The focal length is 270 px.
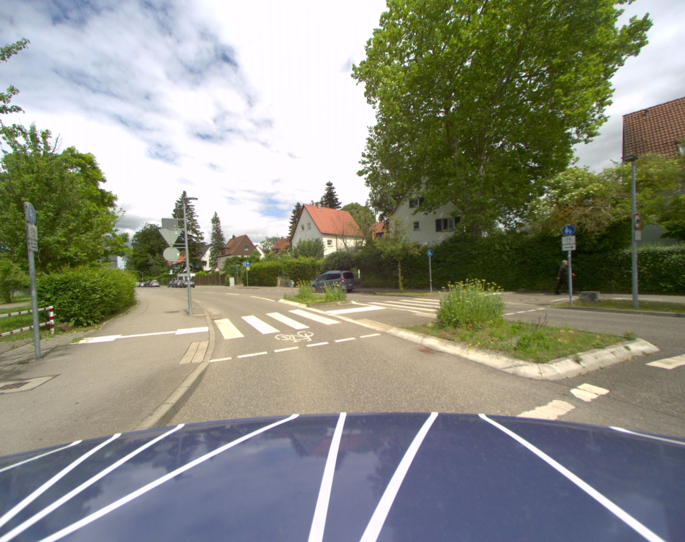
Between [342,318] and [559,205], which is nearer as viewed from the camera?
[342,318]

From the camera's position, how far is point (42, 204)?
9.31 m

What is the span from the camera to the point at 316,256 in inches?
1409

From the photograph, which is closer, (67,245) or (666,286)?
(67,245)

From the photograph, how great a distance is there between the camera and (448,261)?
1812 cm

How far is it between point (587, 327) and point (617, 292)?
8242 mm

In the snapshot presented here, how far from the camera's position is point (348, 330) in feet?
26.7

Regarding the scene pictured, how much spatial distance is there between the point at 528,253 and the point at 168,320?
18.2 metres

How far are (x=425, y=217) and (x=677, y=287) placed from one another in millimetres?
19066

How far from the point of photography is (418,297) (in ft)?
52.4

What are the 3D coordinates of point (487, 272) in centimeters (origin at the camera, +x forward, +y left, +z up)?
(1675, -900, -11)

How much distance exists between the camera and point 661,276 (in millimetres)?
11812

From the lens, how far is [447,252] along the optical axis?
1817 cm

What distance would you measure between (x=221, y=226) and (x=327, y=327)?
254ft

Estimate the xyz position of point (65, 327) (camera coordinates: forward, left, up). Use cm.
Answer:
(883, 903, -185)

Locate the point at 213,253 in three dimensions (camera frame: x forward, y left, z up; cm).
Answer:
(7500, 3542, 485)

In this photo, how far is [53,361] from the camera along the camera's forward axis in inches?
234

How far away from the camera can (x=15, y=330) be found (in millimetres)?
9647

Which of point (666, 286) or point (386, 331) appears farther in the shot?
point (666, 286)

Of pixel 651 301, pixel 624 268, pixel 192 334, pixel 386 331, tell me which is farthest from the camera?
pixel 624 268

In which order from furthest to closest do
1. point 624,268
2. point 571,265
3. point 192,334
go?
1. point 571,265
2. point 624,268
3. point 192,334

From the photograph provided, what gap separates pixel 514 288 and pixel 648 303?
5.46m

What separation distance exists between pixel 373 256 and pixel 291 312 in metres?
12.0
